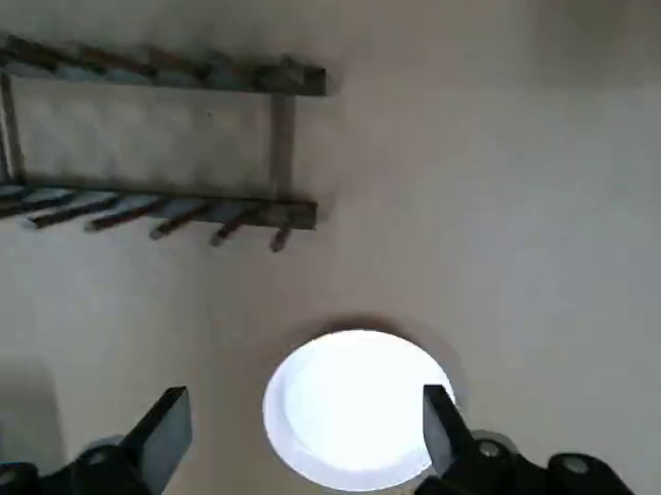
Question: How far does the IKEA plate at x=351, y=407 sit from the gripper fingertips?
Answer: Close to 10.6 in.

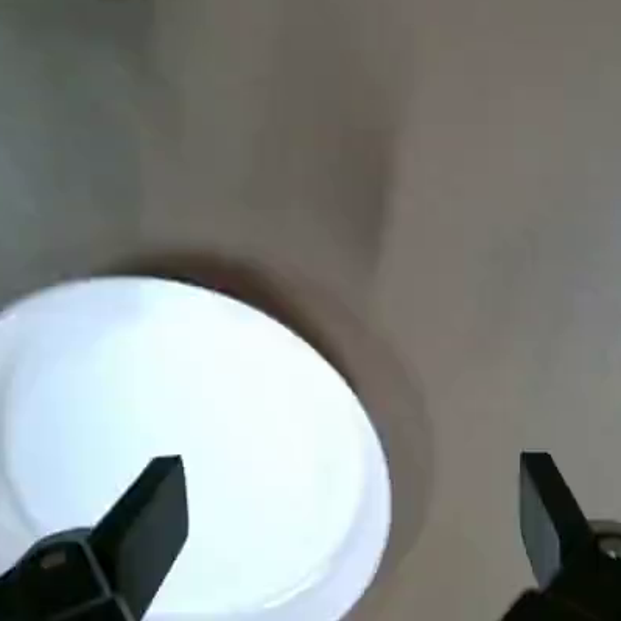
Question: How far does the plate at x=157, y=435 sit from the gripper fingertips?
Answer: Close to 5.3 in.

